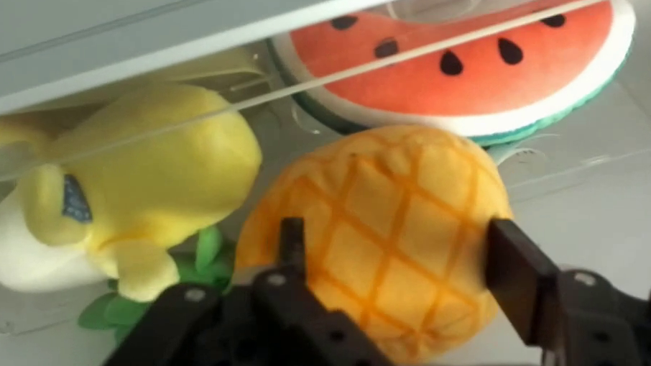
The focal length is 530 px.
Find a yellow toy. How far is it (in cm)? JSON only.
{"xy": [139, 183], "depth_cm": 17.2}
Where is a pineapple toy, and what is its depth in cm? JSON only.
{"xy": [394, 193], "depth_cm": 16.1}
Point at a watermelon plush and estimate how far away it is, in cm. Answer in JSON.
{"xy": [493, 88], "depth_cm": 17.6}
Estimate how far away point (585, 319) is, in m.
0.101
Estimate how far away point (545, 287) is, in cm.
12.8
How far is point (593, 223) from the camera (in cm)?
24.7
